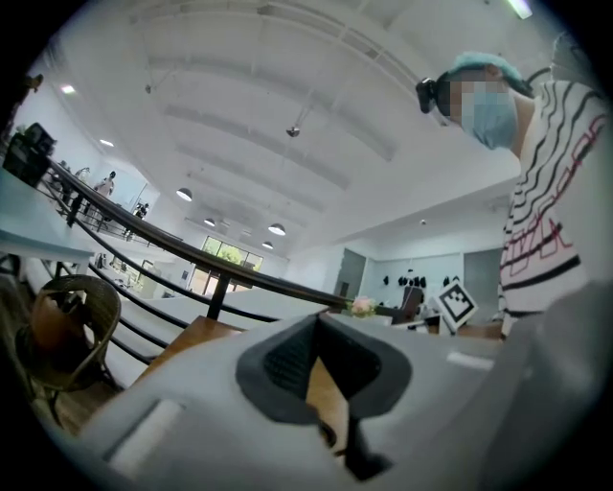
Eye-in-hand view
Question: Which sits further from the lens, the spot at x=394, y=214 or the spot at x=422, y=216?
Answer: the spot at x=394, y=214

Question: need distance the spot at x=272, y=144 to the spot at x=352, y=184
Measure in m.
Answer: 2.27 m

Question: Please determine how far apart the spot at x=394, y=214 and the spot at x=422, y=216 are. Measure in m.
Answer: 0.43 m

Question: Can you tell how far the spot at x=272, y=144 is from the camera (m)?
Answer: 3.12 m

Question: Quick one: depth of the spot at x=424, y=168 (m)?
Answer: 1.61 m

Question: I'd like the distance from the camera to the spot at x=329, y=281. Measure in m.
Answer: 3.83 m

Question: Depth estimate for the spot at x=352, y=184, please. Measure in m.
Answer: 3.46 m

